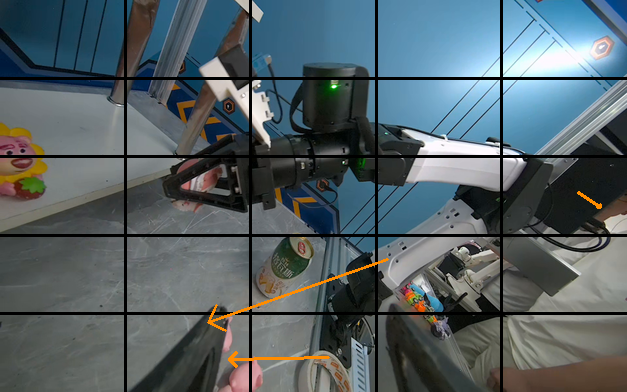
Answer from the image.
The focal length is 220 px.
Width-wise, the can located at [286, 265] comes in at 6 centimeters.
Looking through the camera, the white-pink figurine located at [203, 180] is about 23 centimeters away.
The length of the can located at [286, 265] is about 12 centimeters.
